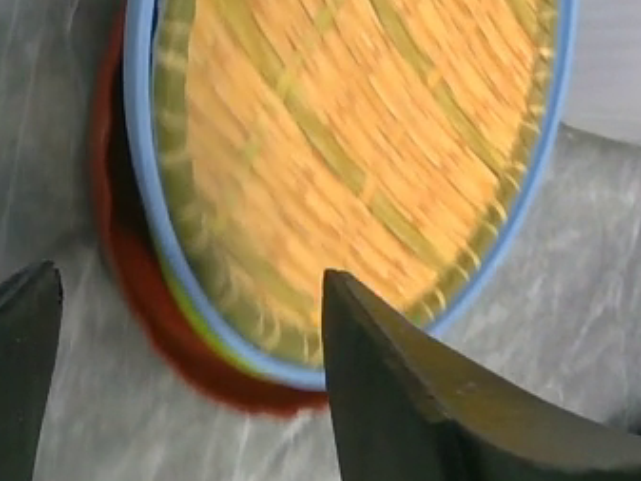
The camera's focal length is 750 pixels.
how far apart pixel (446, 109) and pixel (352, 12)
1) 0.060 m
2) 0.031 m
1

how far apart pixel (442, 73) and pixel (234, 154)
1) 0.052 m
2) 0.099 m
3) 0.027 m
2

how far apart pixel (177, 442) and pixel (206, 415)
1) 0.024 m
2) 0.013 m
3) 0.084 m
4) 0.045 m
2

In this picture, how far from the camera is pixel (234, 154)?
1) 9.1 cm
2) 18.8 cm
2

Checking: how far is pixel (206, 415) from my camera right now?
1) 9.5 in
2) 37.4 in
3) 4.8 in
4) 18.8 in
1

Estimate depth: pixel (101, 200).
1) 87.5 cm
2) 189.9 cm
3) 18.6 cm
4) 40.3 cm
3

